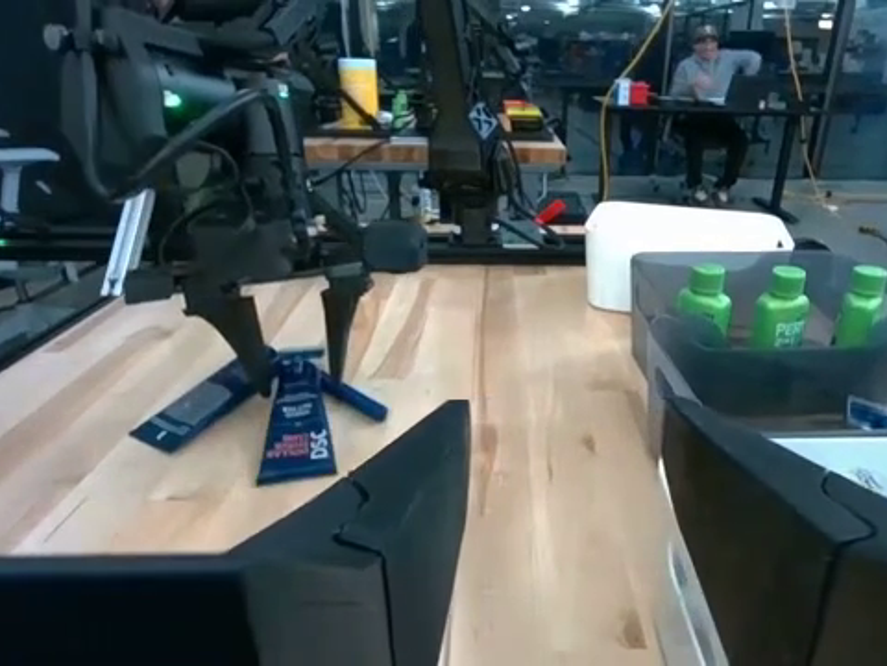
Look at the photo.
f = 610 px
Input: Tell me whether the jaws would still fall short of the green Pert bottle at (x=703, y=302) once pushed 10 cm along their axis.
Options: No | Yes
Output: Yes
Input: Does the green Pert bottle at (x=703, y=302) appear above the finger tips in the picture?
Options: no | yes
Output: yes
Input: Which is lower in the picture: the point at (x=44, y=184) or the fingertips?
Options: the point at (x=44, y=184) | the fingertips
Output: the fingertips
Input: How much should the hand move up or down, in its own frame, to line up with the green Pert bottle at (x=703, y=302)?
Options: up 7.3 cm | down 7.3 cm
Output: down 7.3 cm
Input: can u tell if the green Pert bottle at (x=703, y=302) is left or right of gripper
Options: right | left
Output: right
